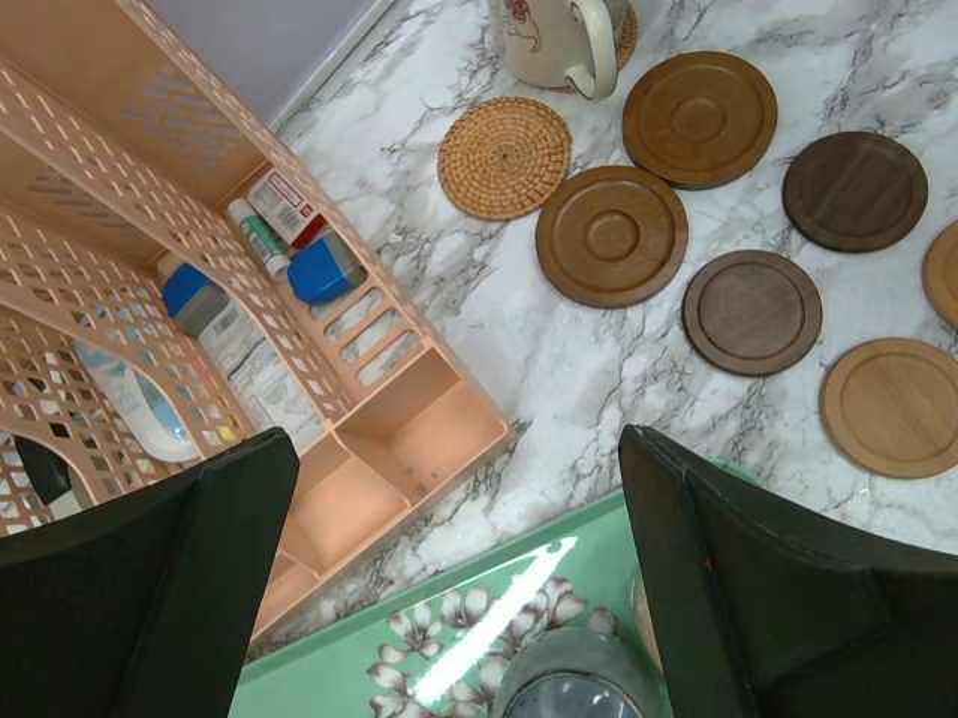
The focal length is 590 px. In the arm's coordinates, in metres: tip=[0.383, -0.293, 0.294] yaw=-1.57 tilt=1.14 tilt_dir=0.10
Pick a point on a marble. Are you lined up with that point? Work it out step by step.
Marble: pixel (574, 373)
Spot straight below the gripper: (557, 491)
Gap right in the image ≈ 0.016 m
Gap up in the image ≈ 0.083 m
Image right, in the arm's axes = (cos(yaw), sin(yaw)) = (cos(-1.57), sin(-1.57)) = (0.001, -1.000)
Image up, in the arm's axes = (-sin(yaw), cos(yaw)) = (1.000, 0.001)
Move = gap right · image right + gap up · image up = 0.016 · (0.001, -1.000) + 0.083 · (1.000, 0.001) = (0.083, -0.016) m
Goal = tip + move = (0.383, -0.293) + (0.083, -0.016) = (0.466, -0.309) m
Length of the move = √(0.083² + (-0.016)²) = 0.085 m
Lined up (within 0.02 m)? 0.085 ≥ 0.02, so no
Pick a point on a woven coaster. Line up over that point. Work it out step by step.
Woven coaster: pixel (503, 153)
Spot straight below the gripper: (557, 491)
Gap right in the image ≈ -0.029 m
Gap up in the image ≈ 0.263 m
Image right, in the arm's axes = (cos(yaw), sin(yaw)) = (cos(-1.57), sin(-1.57)) = (0.001, -1.000)
Image up, in the arm's axes = (-sin(yaw), cos(yaw)) = (1.000, 0.001)
Move = gap right · image right + gap up · image up = -0.029 · (0.001, -1.000) + 0.263 · (1.000, 0.001) = (0.263, 0.029) m
Goal = tip + move = (0.383, -0.293) + (0.263, 0.029) = (0.646, -0.264) m
Length of the move = √(0.263² + 0.029²) = 0.265 m
Lined up to begin with (within 0.02 m)? 0.265 ≥ 0.02, so no
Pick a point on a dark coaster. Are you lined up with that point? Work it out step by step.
Dark coaster: pixel (856, 186)
Spot straight below the gripper: (557, 491)
Gap right in the image ≈ 0.217 m
Gap up in the image ≈ 0.200 m
Image right, in the arm's axes = (cos(yaw), sin(yaw)) = (cos(-1.57), sin(-1.57)) = (0.001, -1.000)
Image up, in the arm's axes = (-sin(yaw), cos(yaw)) = (1.000, 0.001)
Move = gap right · image right + gap up · image up = 0.217 · (0.001, -1.000) + 0.200 · (1.000, 0.001) = (0.200, -0.217) m
Goal = tip + move = (0.383, -0.293) + (0.200, -0.217) = (0.583, -0.510) m
Length of the move = √(0.200² + (-0.217)²) = 0.295 m
Lined up (within 0.02 m)? 0.295 ≥ 0.02, so no
